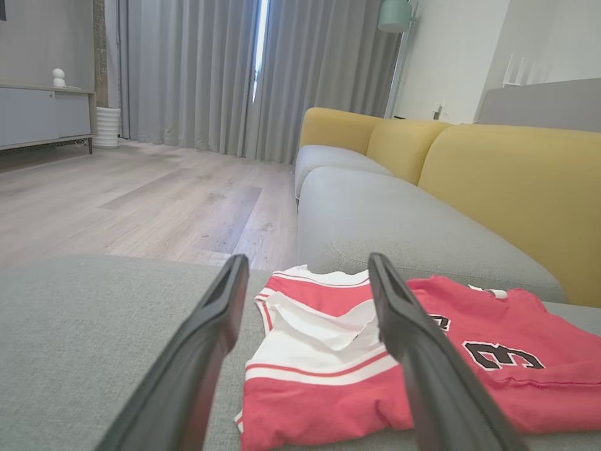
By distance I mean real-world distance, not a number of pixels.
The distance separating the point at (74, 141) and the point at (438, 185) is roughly 292 cm.
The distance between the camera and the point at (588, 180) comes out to 68 cm.
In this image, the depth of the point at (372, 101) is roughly 347 cm.
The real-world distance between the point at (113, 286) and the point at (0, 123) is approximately 206 cm.
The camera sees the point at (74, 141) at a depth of 264 cm.
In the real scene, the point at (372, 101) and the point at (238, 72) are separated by 151 cm, point to point.
